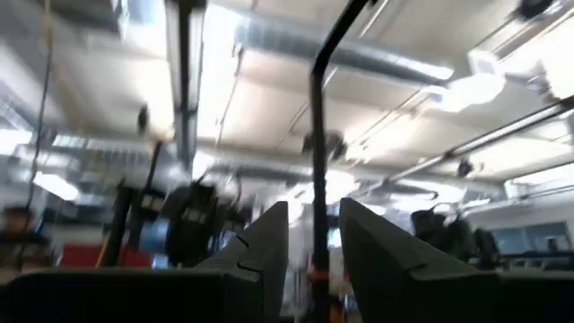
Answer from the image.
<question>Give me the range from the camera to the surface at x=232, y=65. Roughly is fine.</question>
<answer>101 inches</answer>
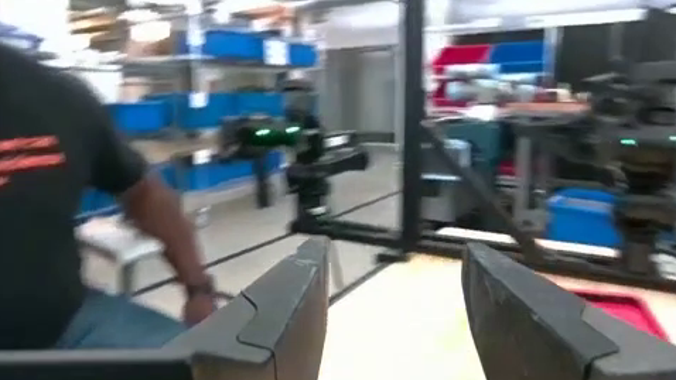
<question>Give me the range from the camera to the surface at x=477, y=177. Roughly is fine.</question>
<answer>30 inches</answer>
